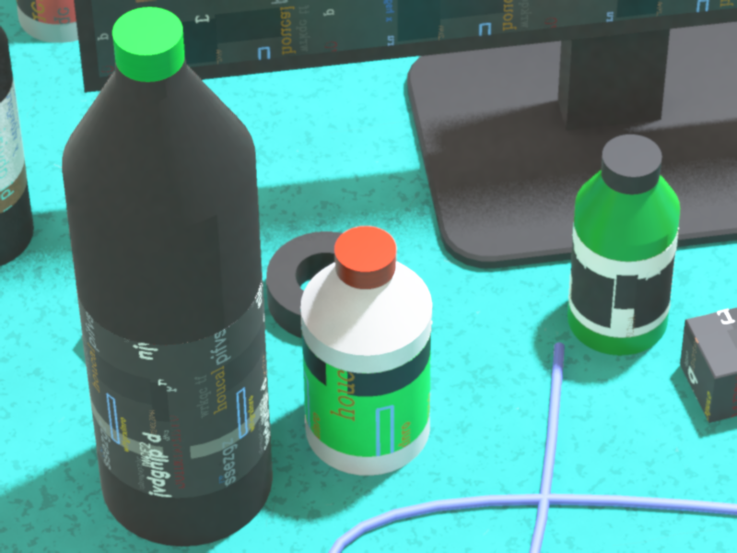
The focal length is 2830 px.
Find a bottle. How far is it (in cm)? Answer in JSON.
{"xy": [169, 293], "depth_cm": 128.1}
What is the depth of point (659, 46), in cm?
156.6
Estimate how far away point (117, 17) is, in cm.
147.7
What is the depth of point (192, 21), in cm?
148.6
